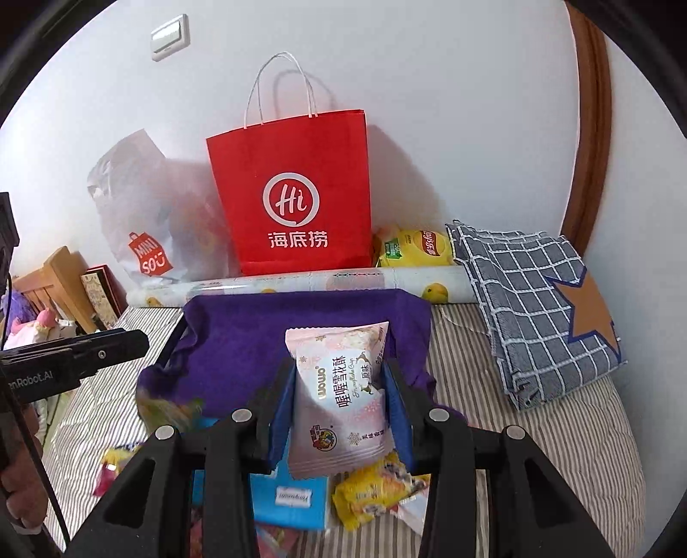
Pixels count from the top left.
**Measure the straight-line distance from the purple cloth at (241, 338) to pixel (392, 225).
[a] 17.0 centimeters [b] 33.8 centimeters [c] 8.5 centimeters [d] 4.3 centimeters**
[b] 33.8 centimeters

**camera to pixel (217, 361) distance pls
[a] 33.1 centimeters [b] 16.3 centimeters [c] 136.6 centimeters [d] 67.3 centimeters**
[a] 33.1 centimeters

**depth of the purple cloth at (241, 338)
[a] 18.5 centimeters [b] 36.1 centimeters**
[b] 36.1 centimeters

